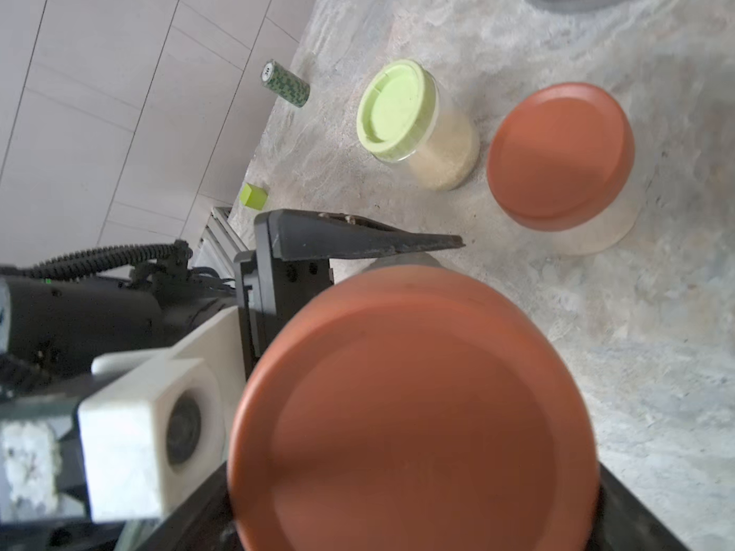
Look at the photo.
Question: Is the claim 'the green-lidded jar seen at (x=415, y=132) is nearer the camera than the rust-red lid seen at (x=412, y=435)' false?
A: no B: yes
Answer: B

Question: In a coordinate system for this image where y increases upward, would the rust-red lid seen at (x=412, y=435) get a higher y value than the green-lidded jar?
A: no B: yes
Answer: A

